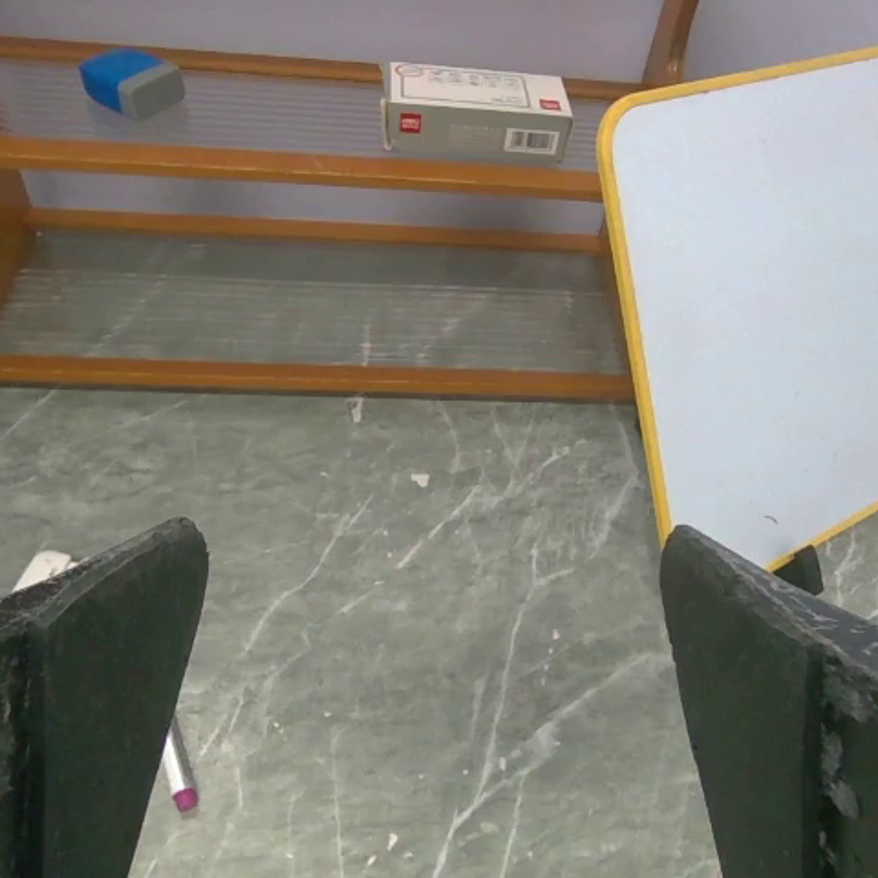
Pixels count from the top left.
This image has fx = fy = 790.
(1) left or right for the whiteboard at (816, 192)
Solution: My answer: right.
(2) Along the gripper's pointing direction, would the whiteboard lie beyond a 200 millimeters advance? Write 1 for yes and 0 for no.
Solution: 1
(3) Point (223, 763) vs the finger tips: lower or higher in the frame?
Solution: Point (223, 763) is lower in the frame.
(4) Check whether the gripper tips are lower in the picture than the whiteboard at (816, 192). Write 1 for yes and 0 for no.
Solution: 1.
